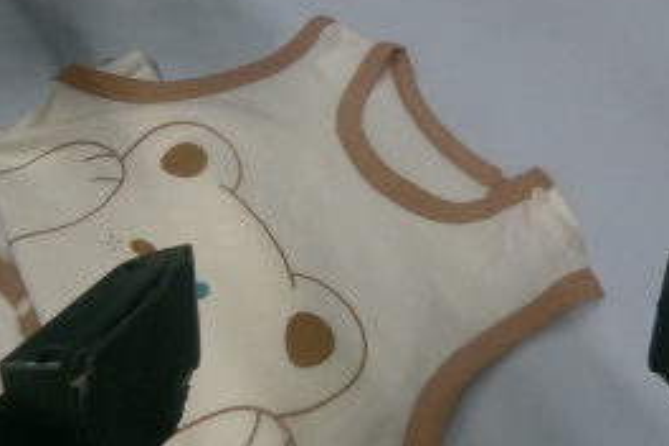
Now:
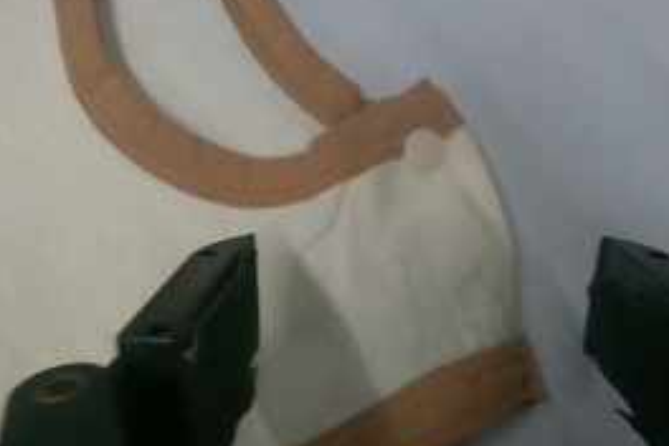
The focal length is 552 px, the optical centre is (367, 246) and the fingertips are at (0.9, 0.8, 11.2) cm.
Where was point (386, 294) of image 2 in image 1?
[534, 253]
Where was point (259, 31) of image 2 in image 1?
[446, 147]
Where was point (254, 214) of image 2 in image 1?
[464, 226]
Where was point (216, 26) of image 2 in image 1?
[422, 144]
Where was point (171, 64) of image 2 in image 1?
[404, 161]
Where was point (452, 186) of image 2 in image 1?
[552, 210]
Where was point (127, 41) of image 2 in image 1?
[378, 150]
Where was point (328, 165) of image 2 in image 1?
[497, 204]
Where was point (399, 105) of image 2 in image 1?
[525, 177]
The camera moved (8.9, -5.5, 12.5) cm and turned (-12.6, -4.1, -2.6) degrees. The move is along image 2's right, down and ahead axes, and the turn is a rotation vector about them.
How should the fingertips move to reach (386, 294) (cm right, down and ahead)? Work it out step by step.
Match in image 1: (534, 253)
Lens distortion: small
Without the rotation = (534, 253) rotated by (12.6, 4.1, 2.6) degrees = (585, 138)
Parallax in x = 585 - 386 = 199 px
Pixels from centre = 585 - 367 = 218 px
Depth = (focal length * move right - pixels from centre * move ahead) / parallax = (552 * 8.9 - 218 * 12.5) / 199 = (4912.8 - 2725) / 199 = 2187.8 / 199 = 11.0 cm
Right of the camera = (x - centre x) * depth / focal length = (386 - 367) * 11.0 / 552 = 0.4 cm
Down from the camera = (y - centre y) * depth / focal length = (294 - 246) * 11.0 / 552 = 1.0 cm
From the fingertips = (right, down, depth) - fingertips = (0.4, 1.0, 11.0) - (0.9, 0.8, 11.2) = (-0.5, 0.2, -0.2) cm
Is that point where the fingertips would close? yes
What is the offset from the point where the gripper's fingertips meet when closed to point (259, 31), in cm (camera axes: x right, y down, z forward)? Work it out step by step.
Match in image 1: (446, 147)
Lens distortion: small
Without the rotation = (446, 147) rotated by (12.6, 4.1, 2.6) degrees = (501, 17)
Parallax in x = 501 - 259 = 242 px
Pixels from centre = 501 - 367 = 134 px
Depth = (focal length * move right - pixels from centre * move ahead) / parallax = (552 * 8.9 - 134 * 12.5) / 242 = (4912.8 - 1675) / 242 = 3237.8 / 242 = 13.4 cm
Right of the camera = (x - centre x) * depth / focal length = (259 - 367) * 13.4 / 552 = -2.6 cm
Down from the camera = (y - centre y) * depth / focal length = (31 - 246) * 13.4 / 552 = -5.2 cm
From the fingertips = (right, down, depth) - fingertips = (-2.6, -5.2, 13.4) - (0.9, 0.8, 11.2) = (-3.5, -6.0, 2.2) cm
Is that point where the fingertips would close? no
